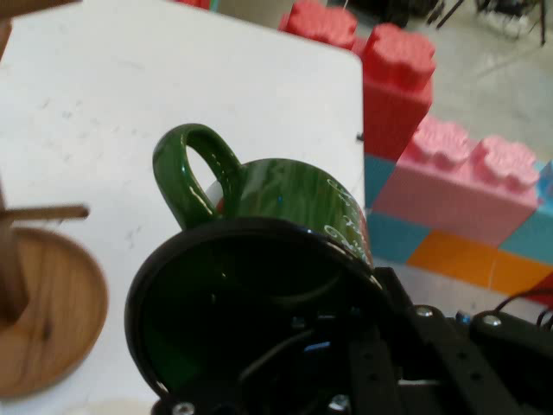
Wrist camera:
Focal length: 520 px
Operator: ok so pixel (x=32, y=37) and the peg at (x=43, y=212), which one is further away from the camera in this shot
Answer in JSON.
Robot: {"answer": "pixel (x=32, y=37)"}
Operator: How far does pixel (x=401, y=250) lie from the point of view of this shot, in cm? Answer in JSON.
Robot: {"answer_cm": 127.9}
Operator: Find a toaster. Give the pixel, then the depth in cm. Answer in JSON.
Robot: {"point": null, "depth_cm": null}
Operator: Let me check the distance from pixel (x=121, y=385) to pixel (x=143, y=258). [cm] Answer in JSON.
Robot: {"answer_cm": 11.7}
